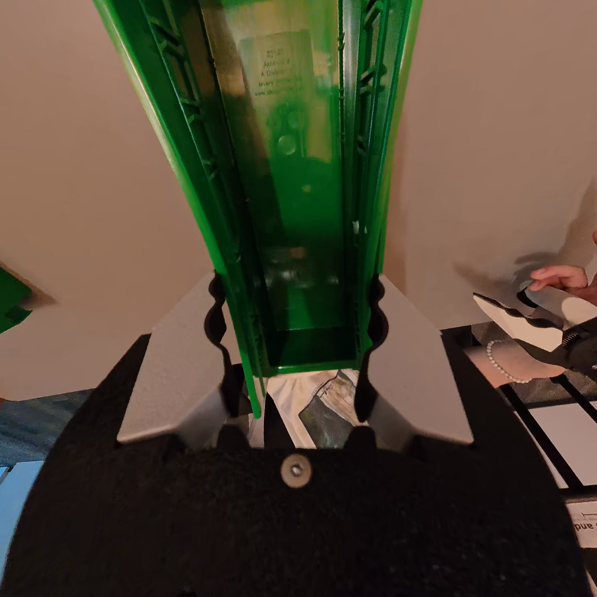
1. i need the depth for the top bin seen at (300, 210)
7.1 inches
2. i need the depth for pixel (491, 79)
8.3 inches
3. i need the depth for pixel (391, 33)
3.6 inches
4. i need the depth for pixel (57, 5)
7.0 inches
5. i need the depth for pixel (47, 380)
19.4 inches
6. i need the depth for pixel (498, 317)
10.0 inches
